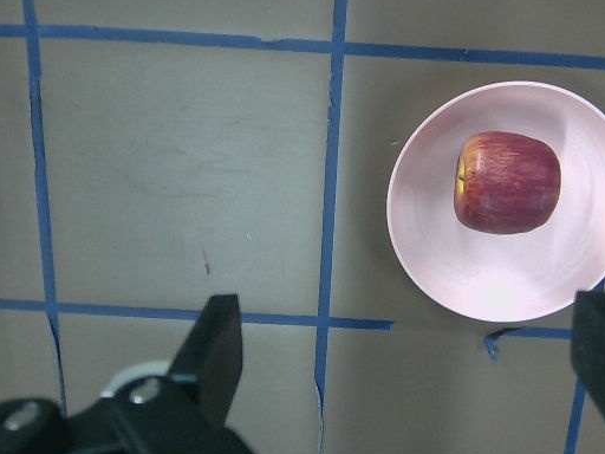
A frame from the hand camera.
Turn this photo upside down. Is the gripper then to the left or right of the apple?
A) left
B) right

B) right

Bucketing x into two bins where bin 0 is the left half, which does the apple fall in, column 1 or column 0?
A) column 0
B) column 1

B) column 1

